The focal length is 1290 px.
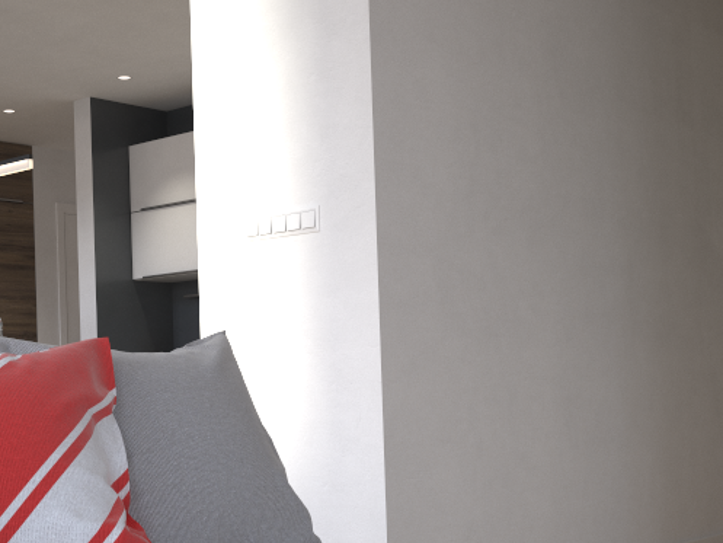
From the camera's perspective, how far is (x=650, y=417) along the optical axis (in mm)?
5069

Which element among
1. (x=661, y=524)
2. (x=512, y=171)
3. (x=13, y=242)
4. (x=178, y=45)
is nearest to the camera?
(x=512, y=171)

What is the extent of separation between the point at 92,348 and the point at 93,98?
577cm

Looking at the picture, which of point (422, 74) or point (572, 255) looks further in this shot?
point (572, 255)

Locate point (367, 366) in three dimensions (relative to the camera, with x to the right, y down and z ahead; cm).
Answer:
(2, 28, 380)

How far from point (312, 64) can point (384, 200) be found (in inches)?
19.5

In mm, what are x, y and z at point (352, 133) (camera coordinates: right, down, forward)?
(-28, -408, 3881)

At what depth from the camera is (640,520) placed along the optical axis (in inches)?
194

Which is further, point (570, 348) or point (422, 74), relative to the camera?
point (570, 348)

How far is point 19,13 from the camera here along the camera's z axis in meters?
5.85

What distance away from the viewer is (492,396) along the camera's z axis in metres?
4.21

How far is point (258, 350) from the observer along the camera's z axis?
13.4ft

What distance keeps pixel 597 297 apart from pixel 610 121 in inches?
27.0

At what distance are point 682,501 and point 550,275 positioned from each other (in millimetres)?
1295

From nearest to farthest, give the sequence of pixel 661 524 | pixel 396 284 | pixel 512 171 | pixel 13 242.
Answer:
pixel 396 284 → pixel 512 171 → pixel 661 524 → pixel 13 242

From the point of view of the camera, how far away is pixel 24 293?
8594 mm

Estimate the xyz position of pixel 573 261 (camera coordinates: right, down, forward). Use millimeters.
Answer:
(757, -33, 4693)

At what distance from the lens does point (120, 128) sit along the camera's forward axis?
7627 millimetres

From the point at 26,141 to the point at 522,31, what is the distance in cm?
497

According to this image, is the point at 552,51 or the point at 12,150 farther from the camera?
the point at 12,150

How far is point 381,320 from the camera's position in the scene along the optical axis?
3.79m

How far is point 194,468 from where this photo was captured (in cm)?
194

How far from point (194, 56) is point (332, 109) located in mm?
652
